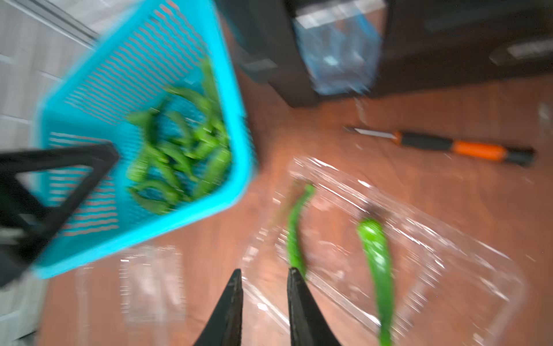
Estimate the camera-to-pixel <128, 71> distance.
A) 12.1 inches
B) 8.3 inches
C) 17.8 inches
A)
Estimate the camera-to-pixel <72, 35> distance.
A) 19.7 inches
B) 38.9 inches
A)
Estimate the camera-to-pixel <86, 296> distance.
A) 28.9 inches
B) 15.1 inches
B)
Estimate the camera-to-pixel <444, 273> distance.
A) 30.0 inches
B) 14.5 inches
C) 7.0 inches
C)
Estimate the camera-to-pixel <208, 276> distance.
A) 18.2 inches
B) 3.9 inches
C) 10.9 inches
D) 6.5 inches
C)
